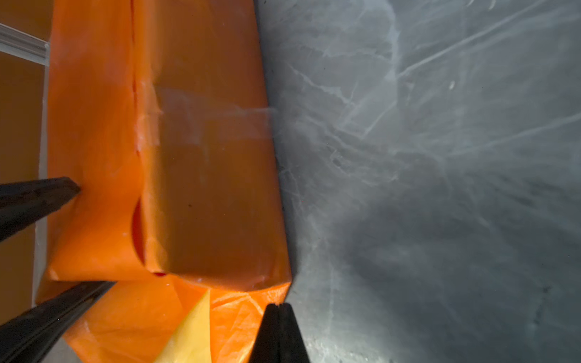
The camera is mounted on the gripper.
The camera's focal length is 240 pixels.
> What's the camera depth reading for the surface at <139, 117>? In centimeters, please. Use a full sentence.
Relative to the camera, the surface at <139, 117> sits at a depth of 7.7cm.
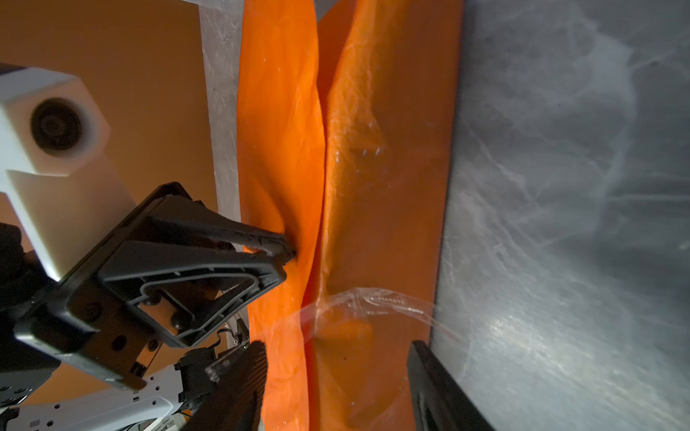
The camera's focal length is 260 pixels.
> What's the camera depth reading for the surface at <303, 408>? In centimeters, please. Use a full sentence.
Relative to the camera, the surface at <303, 408> sits at a depth of 13.8cm.
